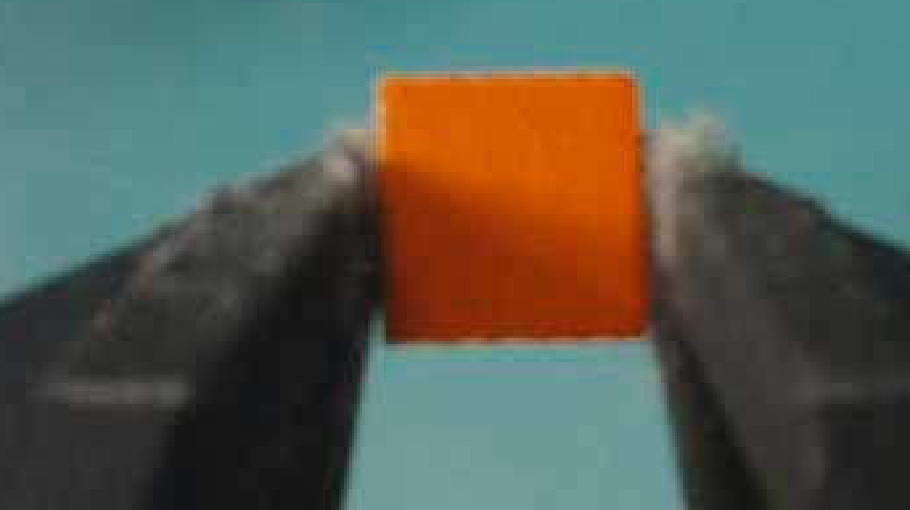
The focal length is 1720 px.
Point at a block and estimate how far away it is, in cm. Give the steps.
Location: (509, 173)
Opposite edges: (383, 209), (645, 203)
Size in pixels = sqrt((645 - 383)^2 + (209 - 203)^2) = 262 px
Physical size ≈ 2.3 cm
Distance from the camera = focal length * physical size / size in pixels = 1720 * 2.3 / 262 = 15.1 cm
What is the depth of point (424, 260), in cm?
15.2
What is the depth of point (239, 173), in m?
0.280
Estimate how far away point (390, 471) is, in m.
0.278
